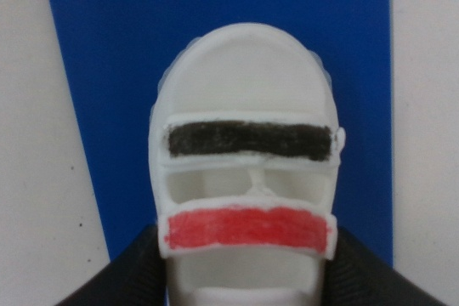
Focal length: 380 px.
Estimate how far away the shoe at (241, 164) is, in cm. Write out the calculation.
True span ≈ 5.7 cm
Endpoints: (149, 164), (339, 164)
Span in pixels = 339 − 149 = 190 px
Depth = focal length × true span / span in pixels = 380 × 5.7 / 190 = 11.4 cm
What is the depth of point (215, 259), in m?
0.11
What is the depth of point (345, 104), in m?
0.13
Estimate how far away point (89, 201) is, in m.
0.14
